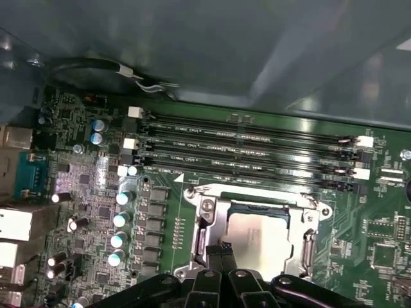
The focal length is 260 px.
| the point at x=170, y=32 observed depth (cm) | 9.0 |
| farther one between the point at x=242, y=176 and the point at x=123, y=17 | point at x=242, y=176 |
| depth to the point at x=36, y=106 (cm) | 13.9 |
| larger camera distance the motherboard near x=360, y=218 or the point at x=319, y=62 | motherboard near x=360, y=218 |
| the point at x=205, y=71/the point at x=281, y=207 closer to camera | point at x=205, y=71 |
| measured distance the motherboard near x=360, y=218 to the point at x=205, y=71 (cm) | 14.7 |
